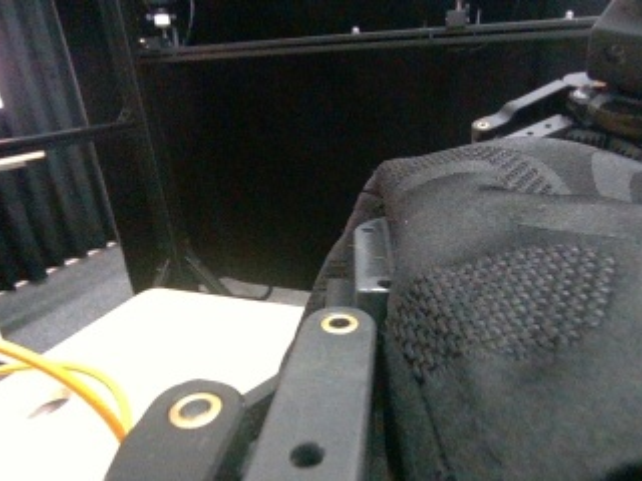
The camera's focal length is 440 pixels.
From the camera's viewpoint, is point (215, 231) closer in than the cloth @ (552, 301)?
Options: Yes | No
No
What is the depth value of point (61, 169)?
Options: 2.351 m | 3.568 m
2.351 m
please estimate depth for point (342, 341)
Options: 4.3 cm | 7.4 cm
7.4 cm
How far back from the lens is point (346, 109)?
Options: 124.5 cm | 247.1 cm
124.5 cm
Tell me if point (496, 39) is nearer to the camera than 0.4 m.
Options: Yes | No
No
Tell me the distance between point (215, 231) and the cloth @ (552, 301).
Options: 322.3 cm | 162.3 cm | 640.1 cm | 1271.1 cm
162.3 cm
